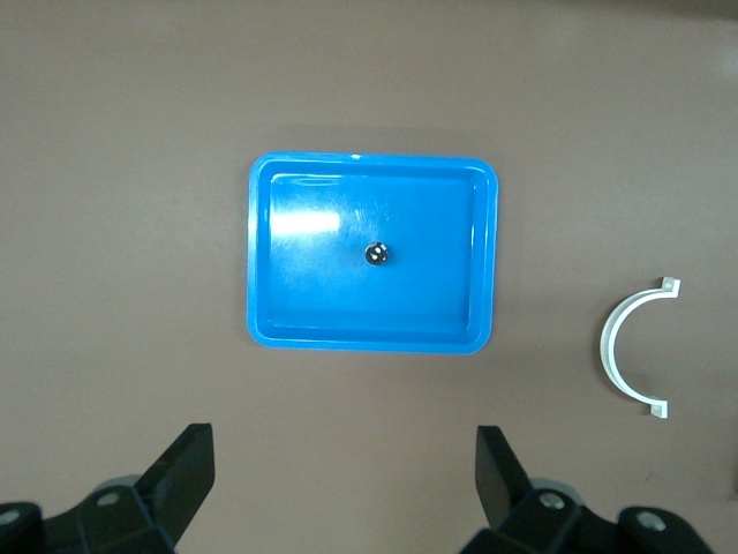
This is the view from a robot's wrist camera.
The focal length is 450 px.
Q: Checking: how far is the spot at pixel (469, 147) from my camera right now (centimeters)? No need to be exact. Leave out the unit.
A: 62
Q: what is distance between the spot at pixel (65, 358) and the spot at pixel (36, 361)
[centimeters] No need to be exact. Leave out the unit.
A: 4
Q: Find the distance between the spot at pixel (65, 358) and the camera. [centimeters] No need to be exact. Leave out the unit.
A: 64
Q: Distance from the spot at pixel (662, 52) to the spot at pixel (249, 345) (centimeters)? No need to be exact. Leave out the unit.
A: 71
Q: how far is it the spot at pixel (243, 447) to the spot at pixel (469, 147)
[centimeters] No need to be exact. Leave out the unit.
A: 54
Q: Tell me the distance from the camera to the spot at pixel (243, 447). [centimeters] No need to be exact. Leave out the unit.
A: 65
Q: How far does the spot at pixel (662, 52) lie from the point of view of this shot (centimeters)? No need to be exact. Leave out the unit.
A: 61
